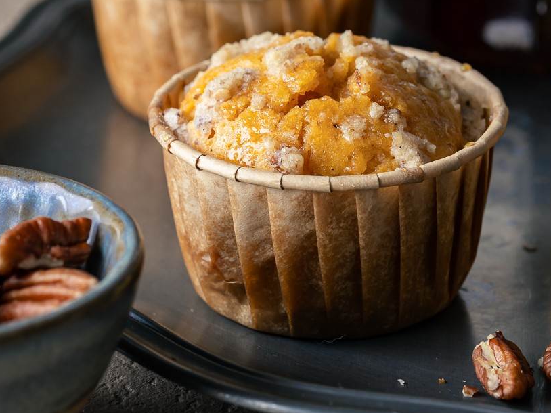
### Give the depth of the pecan half at pixel (501, 367) relative to the camera. (Unit: centimeters) Round it. Return JSON.
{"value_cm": 38}

### How far should the jaws open to grab the paper baking cup at pixel (329, 230)? (Unit: centimeters) Round it. Return JSON.
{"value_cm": 6}

### Looking at this photo, what's the depth of the paper baking cup at pixel (329, 230)? (Unit: centimeters) Round it. Return JSON.
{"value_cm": 38}

### What's the as-the-crow-flies distance from the paper baking cup at pixel (329, 230) to the pecan half at pixel (501, 367)? (Unit: centimeters) Round it. Return JSON.
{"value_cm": 4}

### Does the pecan half at pixel (501, 367) measure less than 2.8 centimetres from side to side? Return JSON.
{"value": true}

